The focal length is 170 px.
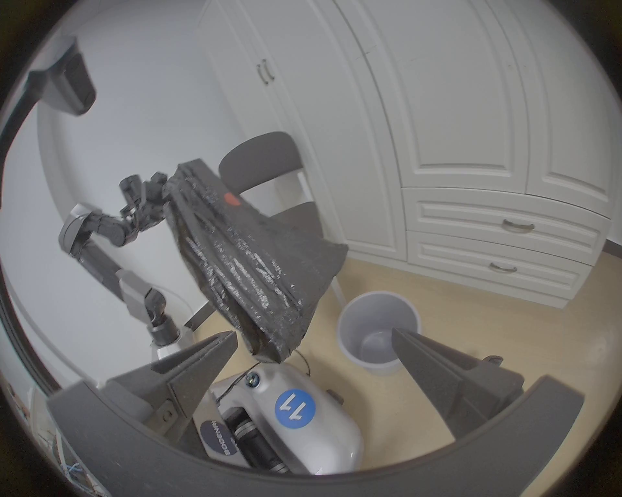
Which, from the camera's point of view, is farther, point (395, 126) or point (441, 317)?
point (441, 317)

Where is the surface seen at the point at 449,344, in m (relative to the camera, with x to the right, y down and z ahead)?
(0.497, 0.342, 0.442)

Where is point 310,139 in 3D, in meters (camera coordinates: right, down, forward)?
(-0.001, -0.457, 0.626)

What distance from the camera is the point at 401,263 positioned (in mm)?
759

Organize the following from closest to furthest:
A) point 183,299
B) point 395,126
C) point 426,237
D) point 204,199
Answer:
point 204,199
point 395,126
point 426,237
point 183,299

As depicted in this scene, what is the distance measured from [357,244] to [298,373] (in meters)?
0.679

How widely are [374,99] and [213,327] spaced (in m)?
1.449

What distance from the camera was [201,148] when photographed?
771mm

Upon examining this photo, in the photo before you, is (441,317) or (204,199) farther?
(441,317)

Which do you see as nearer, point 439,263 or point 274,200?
point 439,263

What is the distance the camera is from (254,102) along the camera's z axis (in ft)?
2.087

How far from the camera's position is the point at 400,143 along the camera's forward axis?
1.401ft

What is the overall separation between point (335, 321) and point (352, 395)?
323mm

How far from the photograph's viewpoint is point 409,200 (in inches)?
20.86

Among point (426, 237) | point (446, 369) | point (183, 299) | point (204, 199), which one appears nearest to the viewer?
point (446, 369)

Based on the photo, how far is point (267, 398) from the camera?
0.324 meters

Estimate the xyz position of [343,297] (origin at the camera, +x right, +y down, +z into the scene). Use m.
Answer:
(0.136, 0.198, 0.674)

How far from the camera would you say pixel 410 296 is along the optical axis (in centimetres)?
66.9

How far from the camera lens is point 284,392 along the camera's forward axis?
33.0 centimetres

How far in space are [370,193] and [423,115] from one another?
1.119 feet

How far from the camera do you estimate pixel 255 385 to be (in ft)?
1.171

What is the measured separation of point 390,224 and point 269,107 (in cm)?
75.5

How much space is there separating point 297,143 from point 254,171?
23.4 cm
